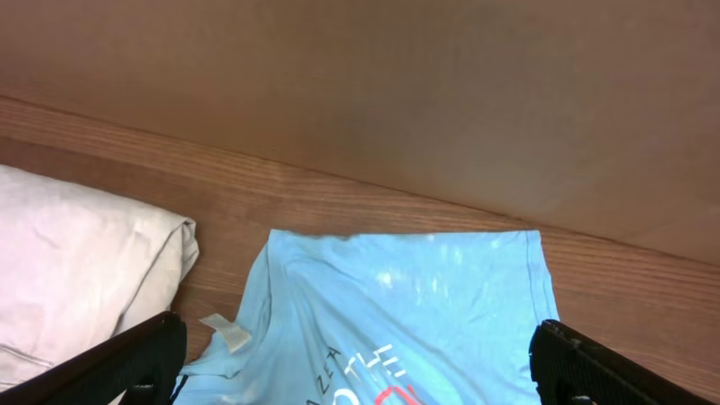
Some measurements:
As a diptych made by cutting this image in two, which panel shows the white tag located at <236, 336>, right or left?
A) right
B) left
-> B) left
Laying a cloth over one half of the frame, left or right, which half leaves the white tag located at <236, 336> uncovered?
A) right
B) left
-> A) right
